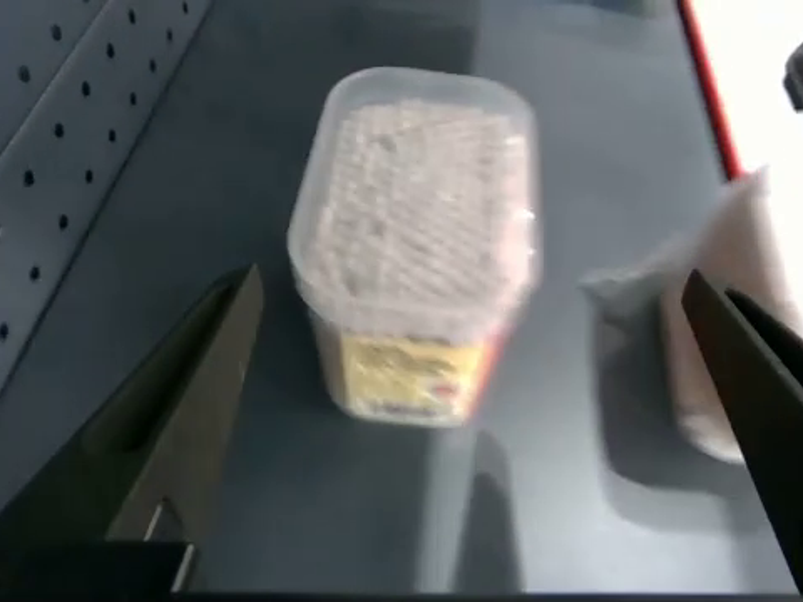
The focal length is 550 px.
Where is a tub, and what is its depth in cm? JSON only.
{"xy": [414, 234], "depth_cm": 13.9}
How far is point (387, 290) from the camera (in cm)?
13.1
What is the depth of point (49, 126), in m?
0.210
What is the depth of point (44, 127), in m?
0.208
